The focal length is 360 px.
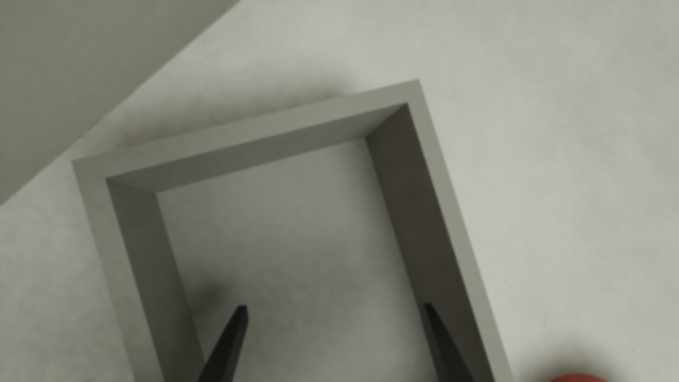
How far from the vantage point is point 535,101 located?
0.214 meters

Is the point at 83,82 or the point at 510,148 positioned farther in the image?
the point at 83,82

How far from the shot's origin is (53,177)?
0.512ft

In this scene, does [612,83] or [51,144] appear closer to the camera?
[612,83]

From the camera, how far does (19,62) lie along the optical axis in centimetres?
81.8

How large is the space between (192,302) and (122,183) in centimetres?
6.6

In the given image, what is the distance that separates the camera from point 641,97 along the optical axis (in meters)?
0.232

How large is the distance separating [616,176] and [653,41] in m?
0.098

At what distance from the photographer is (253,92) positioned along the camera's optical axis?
17.8 cm

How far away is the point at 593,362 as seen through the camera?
20.6cm

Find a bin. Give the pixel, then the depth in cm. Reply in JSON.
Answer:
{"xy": [293, 245], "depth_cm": 17.2}

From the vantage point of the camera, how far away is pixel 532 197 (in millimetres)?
207

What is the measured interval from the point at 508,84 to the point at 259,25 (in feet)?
0.471

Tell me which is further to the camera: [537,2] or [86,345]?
[537,2]

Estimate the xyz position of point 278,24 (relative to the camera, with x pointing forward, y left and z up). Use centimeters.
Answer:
(18.4, 3.1, 8.5)

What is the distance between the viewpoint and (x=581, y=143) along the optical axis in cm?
21.8

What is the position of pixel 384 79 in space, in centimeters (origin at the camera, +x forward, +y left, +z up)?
(19.4, -2.4, 6.0)

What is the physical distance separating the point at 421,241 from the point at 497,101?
106 millimetres
